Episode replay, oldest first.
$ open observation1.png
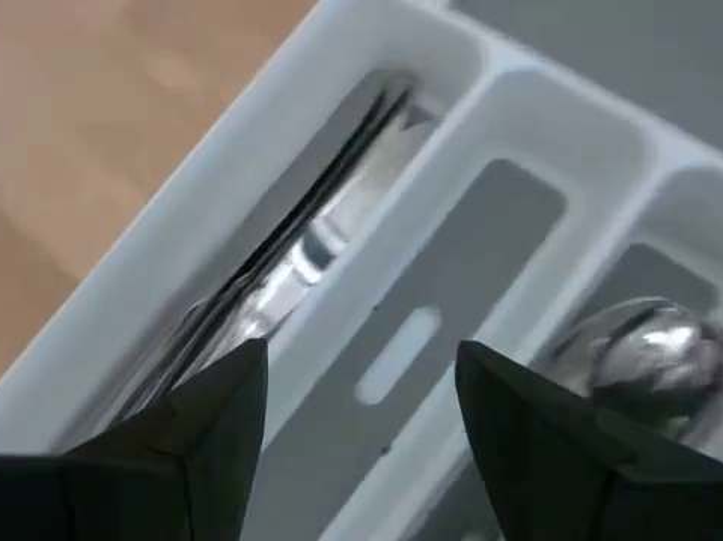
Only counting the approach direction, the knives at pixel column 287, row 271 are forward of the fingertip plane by eighty-two millimetres.
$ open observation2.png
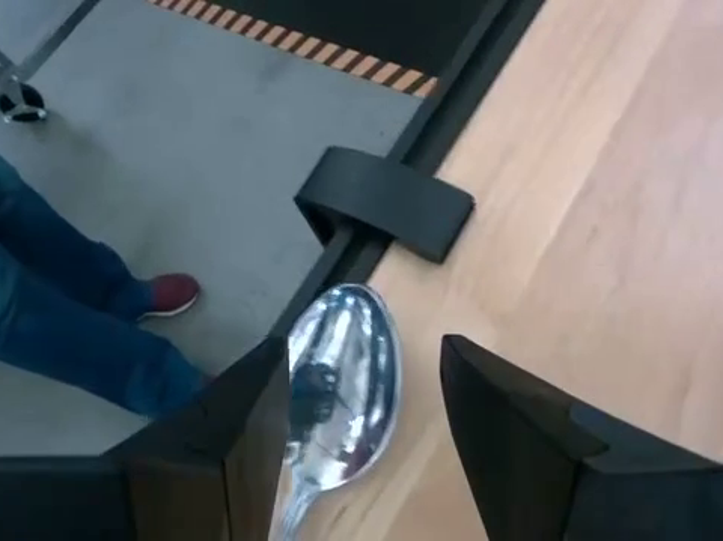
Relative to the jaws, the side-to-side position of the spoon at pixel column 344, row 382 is four millimetres to the left.
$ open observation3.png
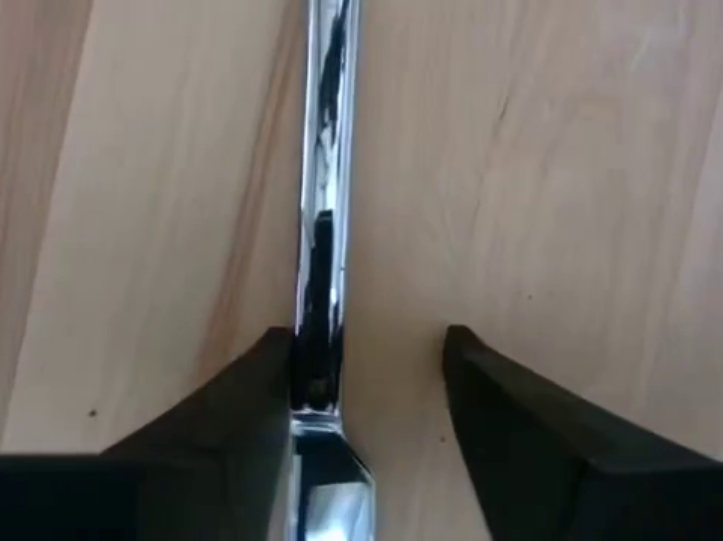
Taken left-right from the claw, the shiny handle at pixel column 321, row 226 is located ten millimetres to the left.
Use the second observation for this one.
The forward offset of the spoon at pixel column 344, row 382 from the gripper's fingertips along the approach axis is twelve millimetres.
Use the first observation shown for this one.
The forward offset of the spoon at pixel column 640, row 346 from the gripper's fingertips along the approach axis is twenty-eight millimetres.
